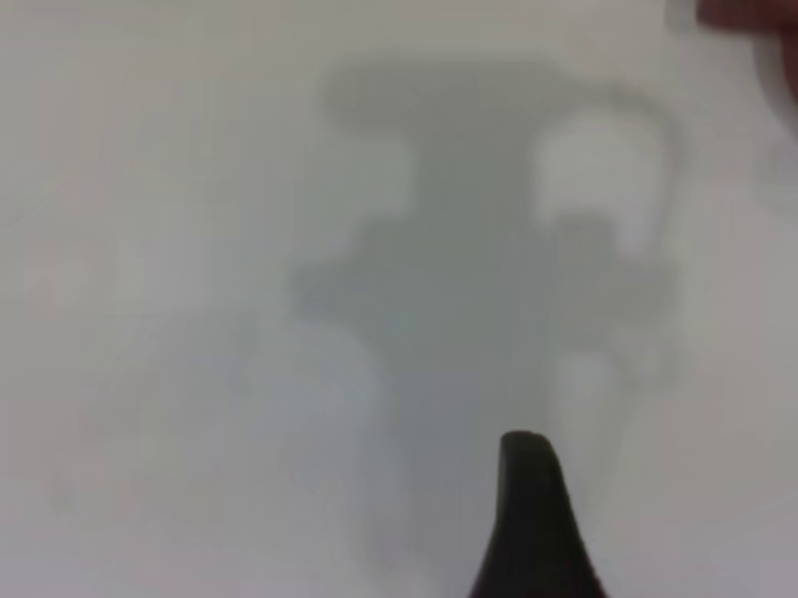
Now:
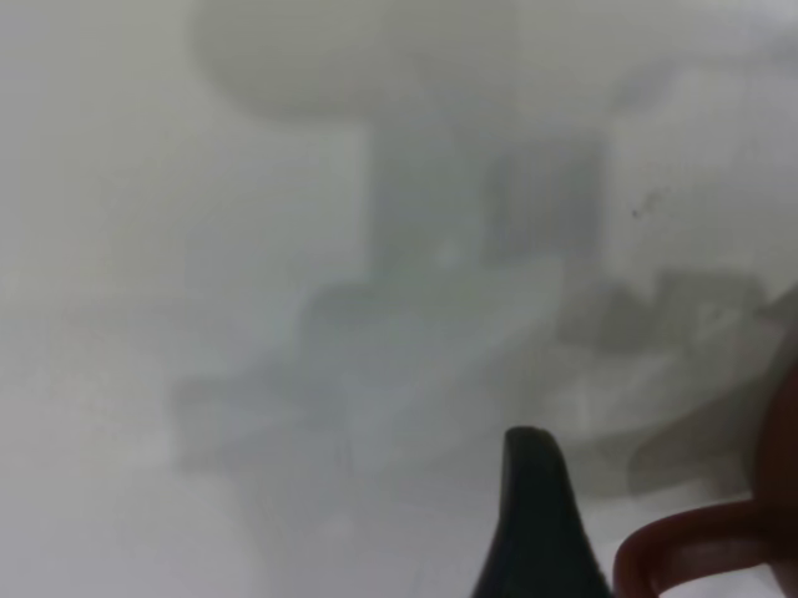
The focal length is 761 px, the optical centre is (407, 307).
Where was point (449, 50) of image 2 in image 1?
out of view
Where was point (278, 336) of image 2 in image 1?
out of view
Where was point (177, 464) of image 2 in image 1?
out of view
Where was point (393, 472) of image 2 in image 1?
out of view
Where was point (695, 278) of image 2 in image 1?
out of view
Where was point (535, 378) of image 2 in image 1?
out of view
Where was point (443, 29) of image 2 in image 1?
out of view
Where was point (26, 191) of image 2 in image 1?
out of view
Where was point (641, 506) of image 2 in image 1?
out of view
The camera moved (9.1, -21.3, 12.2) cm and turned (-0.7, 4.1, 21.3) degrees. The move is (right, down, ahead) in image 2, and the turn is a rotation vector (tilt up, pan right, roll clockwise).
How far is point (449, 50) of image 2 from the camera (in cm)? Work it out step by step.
Match in image 1: out of view, so can't triangulate
Depth ≈ 16.2 cm
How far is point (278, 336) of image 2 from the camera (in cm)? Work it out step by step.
Match in image 1: out of view, so can't triangulate
Depth ≈ 17.5 cm
